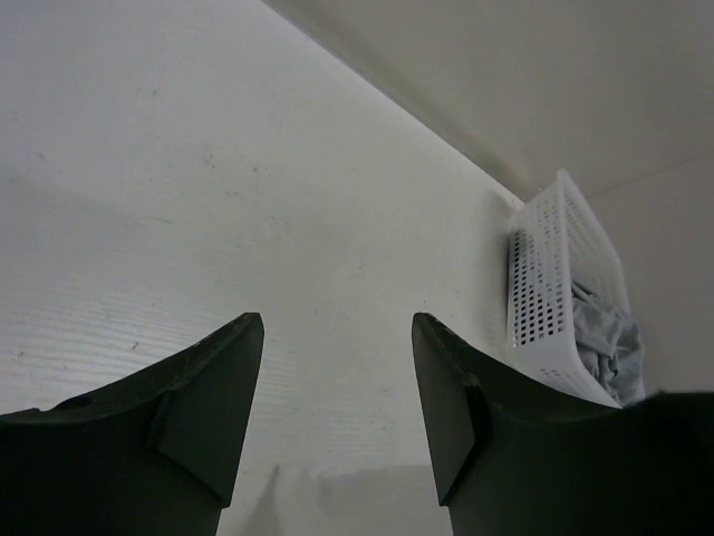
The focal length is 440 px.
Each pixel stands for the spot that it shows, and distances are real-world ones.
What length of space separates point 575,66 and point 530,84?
0.055 m

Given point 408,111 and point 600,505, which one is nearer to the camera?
point 600,505

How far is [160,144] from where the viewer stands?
30.7cm

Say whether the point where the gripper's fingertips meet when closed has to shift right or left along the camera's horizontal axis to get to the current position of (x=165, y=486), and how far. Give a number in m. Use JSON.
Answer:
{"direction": "left", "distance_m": 0.027}

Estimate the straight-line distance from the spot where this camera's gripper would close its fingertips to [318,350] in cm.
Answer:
21.5

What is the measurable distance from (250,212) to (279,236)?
0.102 feet

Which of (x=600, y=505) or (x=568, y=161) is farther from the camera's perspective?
(x=568, y=161)

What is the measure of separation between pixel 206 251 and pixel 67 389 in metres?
0.122

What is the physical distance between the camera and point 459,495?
9.0 cm

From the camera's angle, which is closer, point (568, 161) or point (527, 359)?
point (527, 359)

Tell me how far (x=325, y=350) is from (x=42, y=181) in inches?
8.93

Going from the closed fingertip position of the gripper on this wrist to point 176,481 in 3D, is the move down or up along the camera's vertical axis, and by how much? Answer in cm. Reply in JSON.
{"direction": "down", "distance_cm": 2.2}

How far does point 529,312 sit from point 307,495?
0.392 metres

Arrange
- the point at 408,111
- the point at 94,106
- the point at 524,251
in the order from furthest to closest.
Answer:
the point at 524,251 → the point at 408,111 → the point at 94,106

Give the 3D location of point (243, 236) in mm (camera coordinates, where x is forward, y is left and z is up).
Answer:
(337, 81, 30)

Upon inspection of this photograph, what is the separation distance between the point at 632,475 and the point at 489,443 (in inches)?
1.24

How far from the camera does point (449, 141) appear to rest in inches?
25.75

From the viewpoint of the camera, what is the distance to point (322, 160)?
0.429 m

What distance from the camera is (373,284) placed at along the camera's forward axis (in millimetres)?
431

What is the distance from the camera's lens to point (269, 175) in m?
0.373

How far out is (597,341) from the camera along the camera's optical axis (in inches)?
24.50

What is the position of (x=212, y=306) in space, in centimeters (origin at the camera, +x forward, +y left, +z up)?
(30.2, 9.4, -2.2)

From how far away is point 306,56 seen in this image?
0.457 m

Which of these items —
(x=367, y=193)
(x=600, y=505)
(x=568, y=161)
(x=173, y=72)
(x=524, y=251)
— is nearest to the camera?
(x=600, y=505)

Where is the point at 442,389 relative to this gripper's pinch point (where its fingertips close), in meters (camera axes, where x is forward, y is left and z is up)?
(-0.046, -0.027, -0.011)

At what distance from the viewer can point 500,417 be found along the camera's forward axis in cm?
6.4

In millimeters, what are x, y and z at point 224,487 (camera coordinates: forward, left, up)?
(110, 32, -54)
